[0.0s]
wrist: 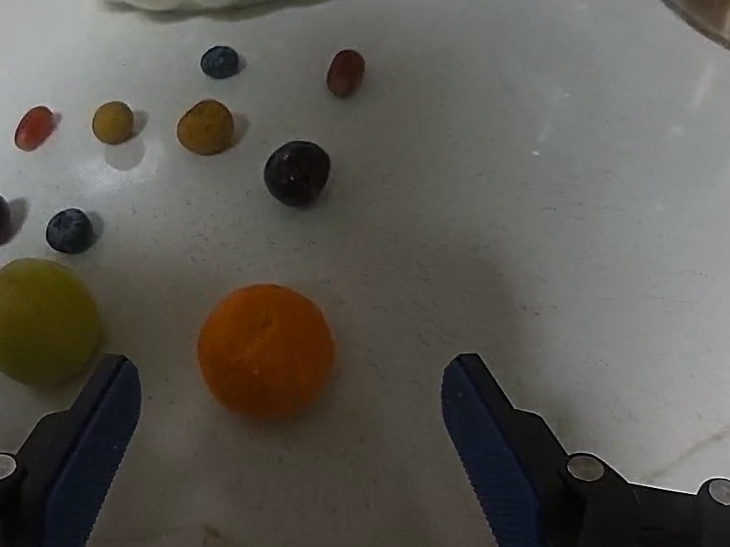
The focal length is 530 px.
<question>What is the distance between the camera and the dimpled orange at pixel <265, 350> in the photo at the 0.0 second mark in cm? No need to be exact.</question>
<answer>16 centimeters</answer>
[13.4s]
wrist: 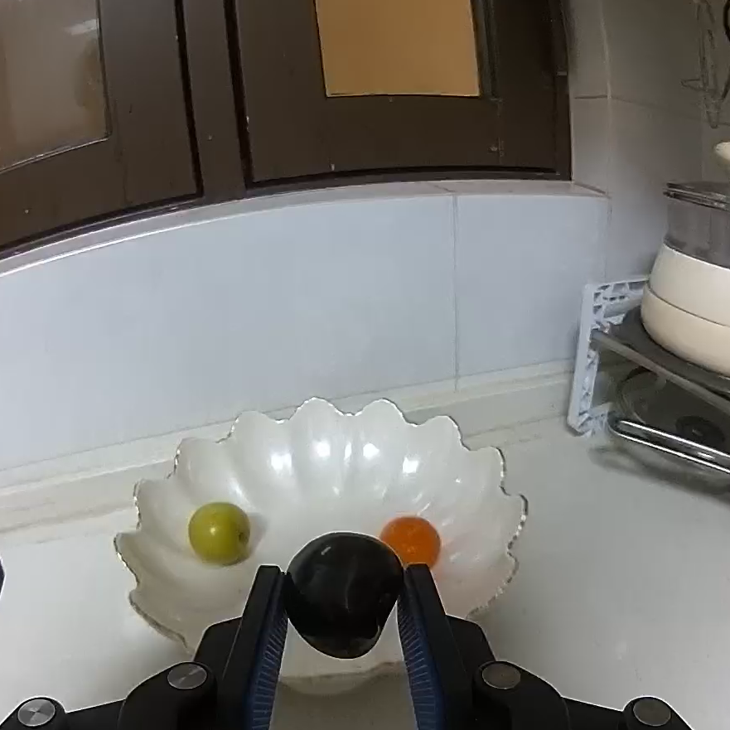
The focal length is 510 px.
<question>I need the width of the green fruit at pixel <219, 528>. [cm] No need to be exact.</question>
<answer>5 centimeters</answer>
